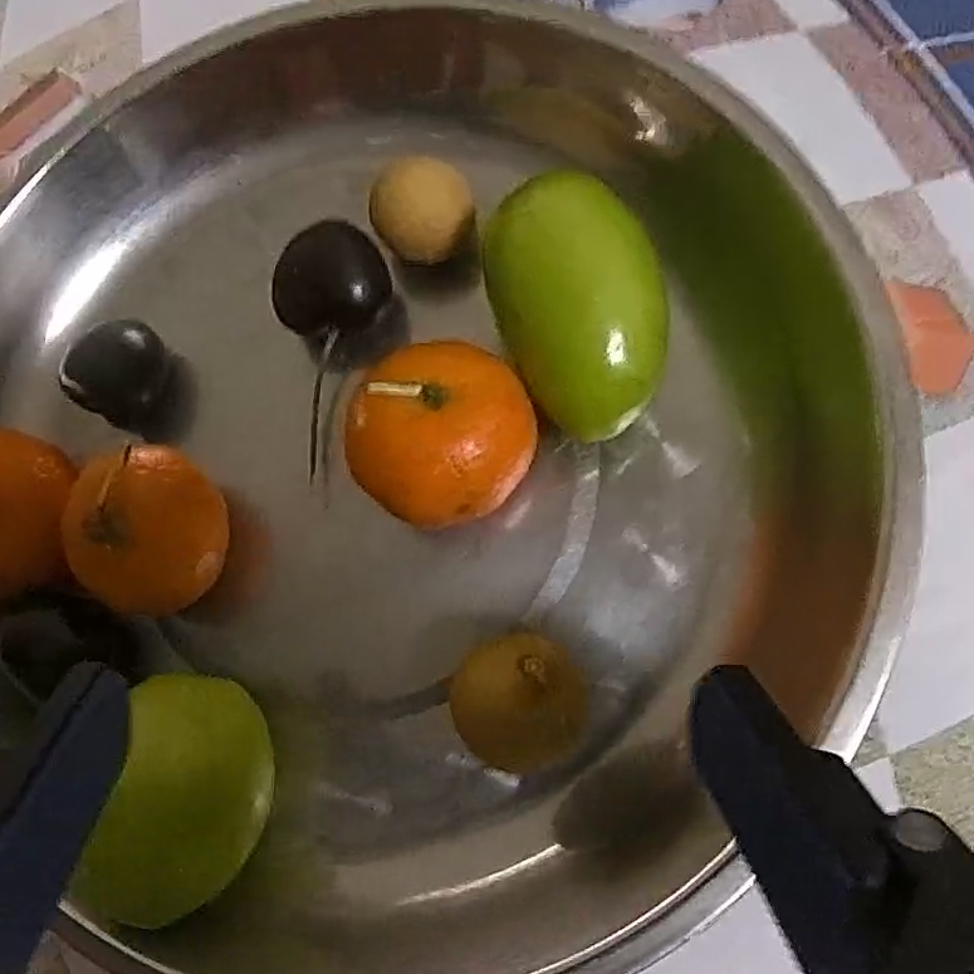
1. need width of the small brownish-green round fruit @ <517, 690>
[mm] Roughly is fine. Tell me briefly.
The true width of the small brownish-green round fruit @ <517, 690> is 25 millimetres.
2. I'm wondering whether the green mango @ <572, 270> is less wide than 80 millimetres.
yes
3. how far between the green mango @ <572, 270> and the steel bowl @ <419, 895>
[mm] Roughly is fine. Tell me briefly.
The Euclidean distance from the green mango @ <572, 270> to the steel bowl @ <419, 895> measures 125 millimetres.
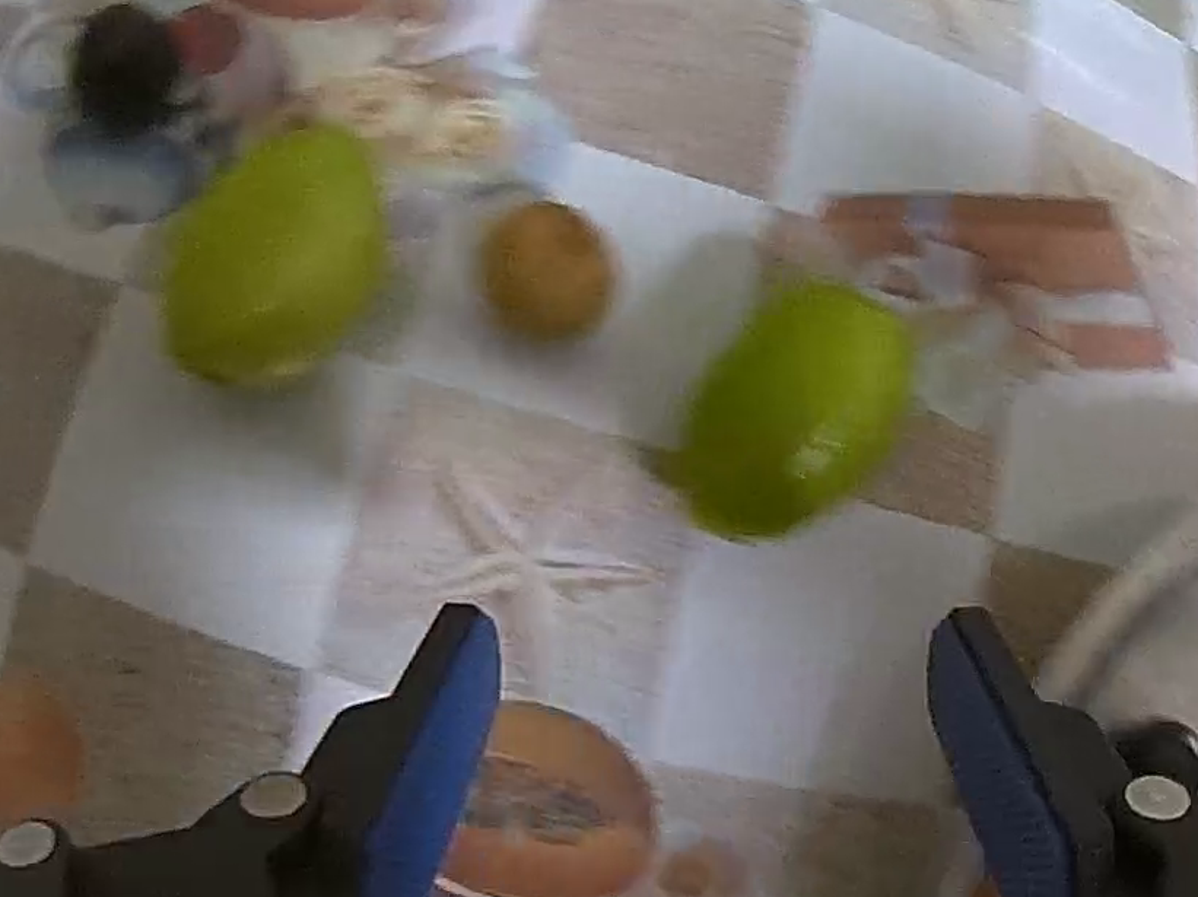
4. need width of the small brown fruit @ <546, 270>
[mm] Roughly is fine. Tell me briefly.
The true width of the small brown fruit @ <546, 270> is 25 millimetres.
